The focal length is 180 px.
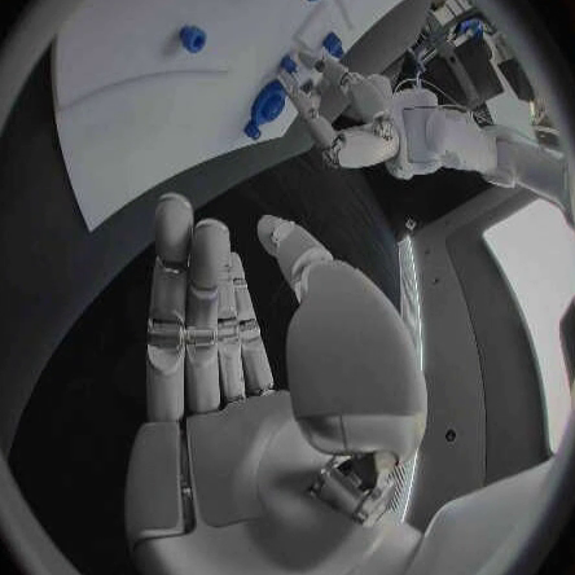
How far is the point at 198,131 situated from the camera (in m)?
0.147

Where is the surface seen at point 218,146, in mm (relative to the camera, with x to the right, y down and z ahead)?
(-94, -158, 201)

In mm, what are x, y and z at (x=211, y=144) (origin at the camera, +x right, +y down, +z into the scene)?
(-96, -151, 185)

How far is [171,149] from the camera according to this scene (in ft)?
0.436

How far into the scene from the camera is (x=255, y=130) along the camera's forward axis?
0.715 ft

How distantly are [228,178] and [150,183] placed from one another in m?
0.227

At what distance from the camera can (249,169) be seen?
0.398 metres

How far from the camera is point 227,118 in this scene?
16.8 cm

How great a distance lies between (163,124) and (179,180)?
0.123 metres

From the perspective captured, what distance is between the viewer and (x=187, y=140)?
5.62 inches

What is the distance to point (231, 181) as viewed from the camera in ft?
1.180

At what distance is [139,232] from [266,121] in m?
0.226

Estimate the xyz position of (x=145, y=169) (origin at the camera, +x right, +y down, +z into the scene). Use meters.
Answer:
(-0.136, -0.094, 0.119)

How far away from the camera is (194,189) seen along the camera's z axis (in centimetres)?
26.2

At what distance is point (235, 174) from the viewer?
35.3cm
